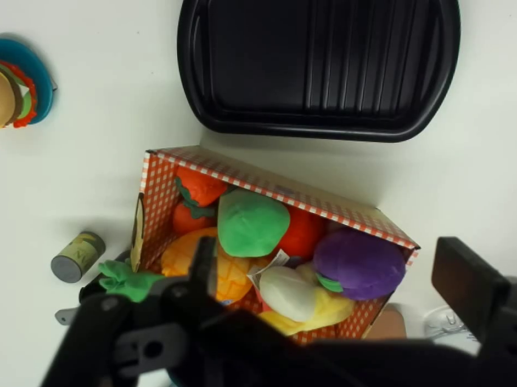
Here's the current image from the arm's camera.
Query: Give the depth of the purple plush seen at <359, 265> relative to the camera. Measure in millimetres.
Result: 361 millimetres
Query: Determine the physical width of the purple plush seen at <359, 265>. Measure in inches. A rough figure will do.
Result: 3 inches
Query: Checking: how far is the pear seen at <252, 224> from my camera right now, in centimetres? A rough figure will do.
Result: 35 centimetres
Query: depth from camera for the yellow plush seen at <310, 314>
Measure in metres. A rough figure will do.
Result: 0.39 metres
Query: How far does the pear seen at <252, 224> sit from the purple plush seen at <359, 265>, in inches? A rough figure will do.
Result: 4 inches
